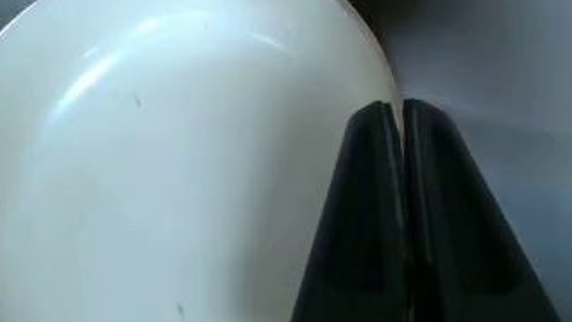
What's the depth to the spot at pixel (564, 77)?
50.7 centimeters from the camera.
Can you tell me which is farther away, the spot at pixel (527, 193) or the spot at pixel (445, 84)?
I think the spot at pixel (527, 193).
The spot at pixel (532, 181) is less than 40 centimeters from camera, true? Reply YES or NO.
NO
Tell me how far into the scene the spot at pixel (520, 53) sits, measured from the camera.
That's 53.5 centimeters.
